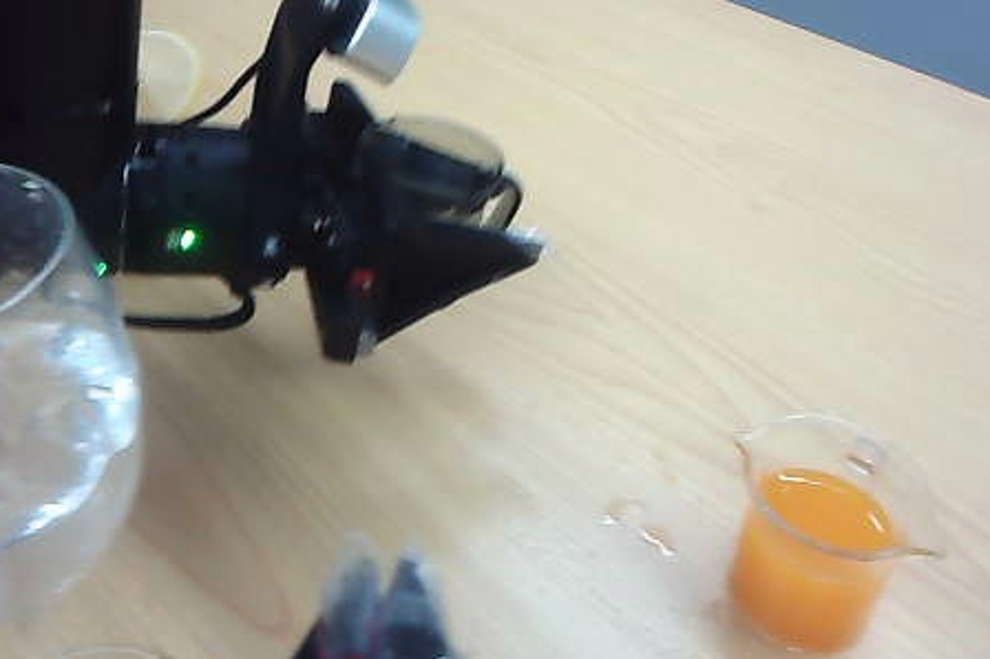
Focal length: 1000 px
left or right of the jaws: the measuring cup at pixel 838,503 right
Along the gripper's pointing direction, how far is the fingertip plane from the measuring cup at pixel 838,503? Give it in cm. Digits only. 18.1
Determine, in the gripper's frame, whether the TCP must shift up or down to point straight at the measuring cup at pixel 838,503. down
